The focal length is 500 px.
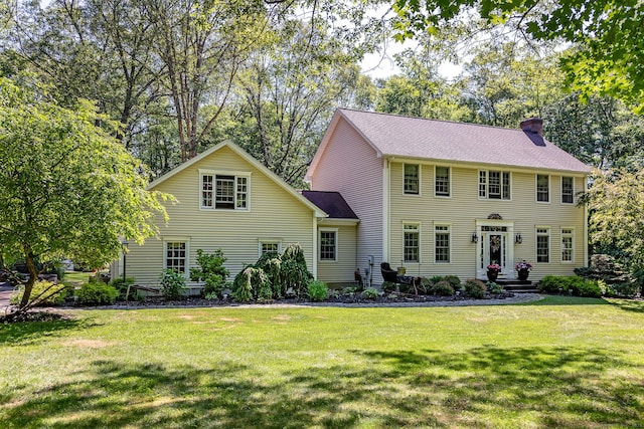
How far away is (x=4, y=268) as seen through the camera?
34.6 ft

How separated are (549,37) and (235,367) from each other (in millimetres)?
5768

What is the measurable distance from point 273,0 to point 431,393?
715 centimetres

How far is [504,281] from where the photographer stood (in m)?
20.0

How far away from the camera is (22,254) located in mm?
10398

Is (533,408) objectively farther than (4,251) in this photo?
No

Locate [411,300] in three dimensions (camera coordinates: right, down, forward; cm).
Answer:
(276, 268, 1545)

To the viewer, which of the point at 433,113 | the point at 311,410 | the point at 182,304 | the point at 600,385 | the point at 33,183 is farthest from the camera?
the point at 433,113

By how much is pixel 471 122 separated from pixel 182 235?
84.8 feet

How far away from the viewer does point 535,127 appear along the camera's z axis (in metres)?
24.9

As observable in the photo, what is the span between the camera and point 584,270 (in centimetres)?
2116

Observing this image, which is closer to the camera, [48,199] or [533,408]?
[533,408]

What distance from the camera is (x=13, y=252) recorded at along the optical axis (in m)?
10.1

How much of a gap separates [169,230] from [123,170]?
589 cm

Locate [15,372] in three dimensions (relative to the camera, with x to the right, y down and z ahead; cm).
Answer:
(-372, 192, 606)

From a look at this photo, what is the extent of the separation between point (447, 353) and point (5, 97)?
31.2ft

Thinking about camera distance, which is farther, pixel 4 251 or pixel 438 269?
pixel 438 269

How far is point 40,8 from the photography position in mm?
22734

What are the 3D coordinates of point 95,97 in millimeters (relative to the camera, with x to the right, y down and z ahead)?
(-10296, -5296, 22656)

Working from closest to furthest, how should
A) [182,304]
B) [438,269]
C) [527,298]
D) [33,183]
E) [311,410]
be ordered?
[311,410] < [33,183] < [182,304] < [527,298] < [438,269]

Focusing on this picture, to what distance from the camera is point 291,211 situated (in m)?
18.0

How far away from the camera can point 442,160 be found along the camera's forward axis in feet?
63.3

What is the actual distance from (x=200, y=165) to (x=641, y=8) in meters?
13.6
